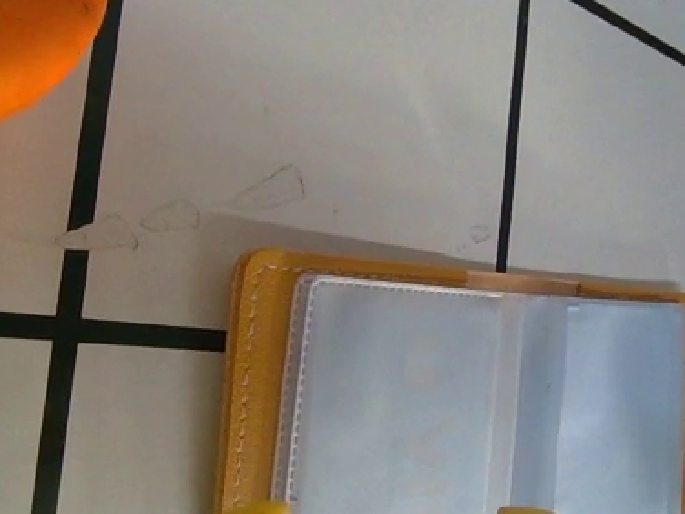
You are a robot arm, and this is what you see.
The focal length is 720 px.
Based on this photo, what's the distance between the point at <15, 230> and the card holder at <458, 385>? approximately 93 millimetres
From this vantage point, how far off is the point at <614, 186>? approximately 203 millimetres
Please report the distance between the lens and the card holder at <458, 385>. approximately 157 millimetres
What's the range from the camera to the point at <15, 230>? approximately 114 millimetres
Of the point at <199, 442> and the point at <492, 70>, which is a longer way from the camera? the point at <492, 70>
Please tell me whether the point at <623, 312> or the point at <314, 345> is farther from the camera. the point at <623, 312>
